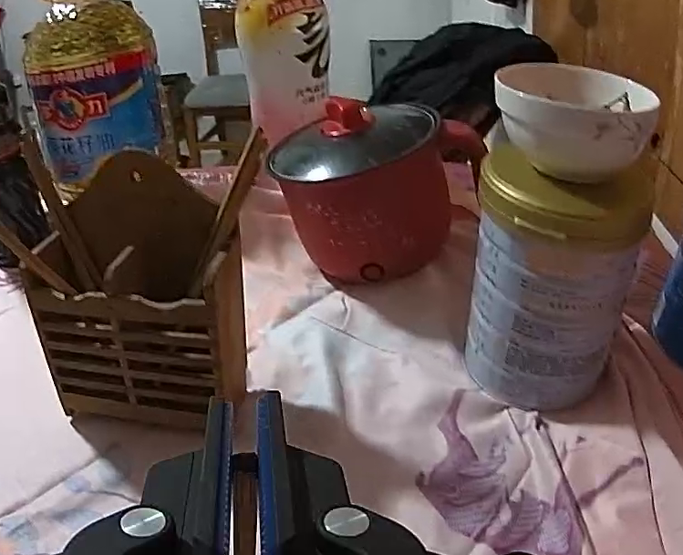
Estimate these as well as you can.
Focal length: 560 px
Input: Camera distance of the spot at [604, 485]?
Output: Approximately 0.343 metres.
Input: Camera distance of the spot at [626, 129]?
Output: Approximately 0.300 metres.
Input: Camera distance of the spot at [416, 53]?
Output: Approximately 1.106 metres.
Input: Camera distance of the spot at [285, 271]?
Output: Approximately 0.575 metres.
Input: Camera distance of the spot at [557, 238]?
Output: Approximately 0.333 metres.
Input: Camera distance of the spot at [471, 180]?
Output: Approximately 0.666 metres.
